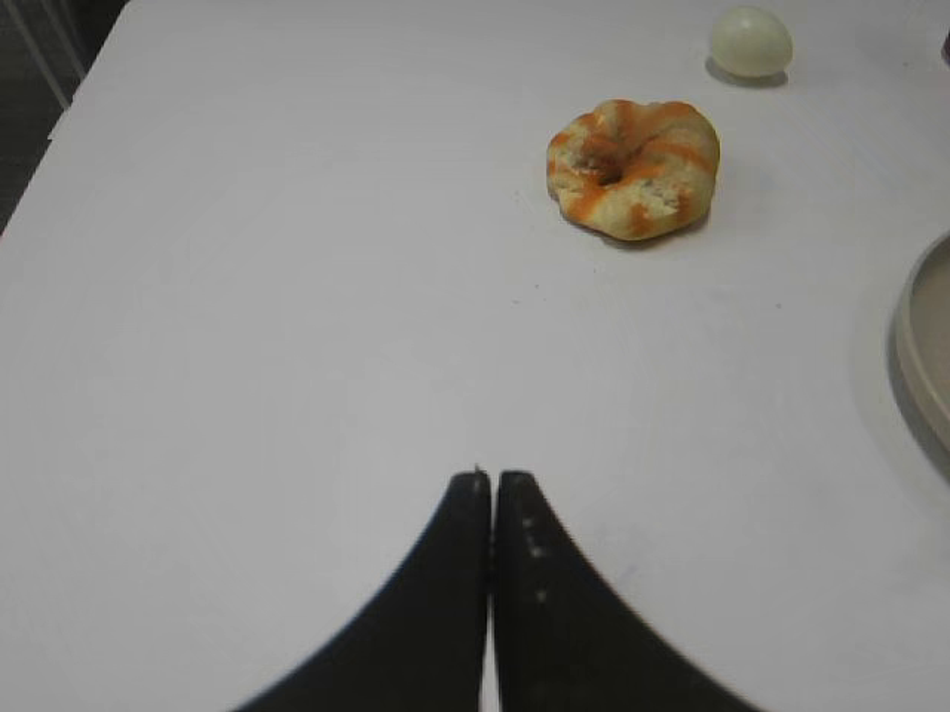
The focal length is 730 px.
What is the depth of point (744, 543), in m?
0.305
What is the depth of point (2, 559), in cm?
30.7
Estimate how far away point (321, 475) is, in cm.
32.6
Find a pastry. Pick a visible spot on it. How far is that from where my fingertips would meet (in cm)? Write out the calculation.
Where the fingertips would meet: pixel (488, 523), depth ≈ 12.0 cm
Pastry: pixel (636, 165), depth ≈ 41.2 cm
Ahead = object depth - fingertip depth = 41.2 - 12.0 = 29.2 cm
Right of the fingertips ≈ 8.8 cm
Down from the fingertips ≈ -12.5 cm
Straight-line distance = sqrt(ahead^2 + right^2 + down^2) = sqrt(29.2^2 + 8.8^2 + (-12.5)^2) = 33.0 cm
